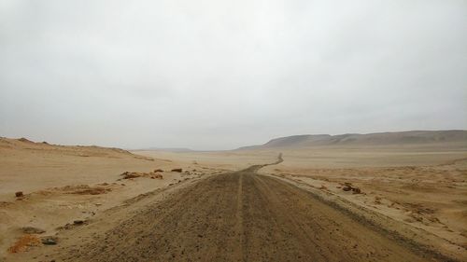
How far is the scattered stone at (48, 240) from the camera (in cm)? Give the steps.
Endpoints: (40, 240), (58, 240)
Real size ≈ 38.5 cm
Size in pixels = 58 - 40 = 18 px
Focal length ≈ 340 px
Depth = focal length · real size / size in pixels = 340 · 38.5 / 18 = 727.2 cm
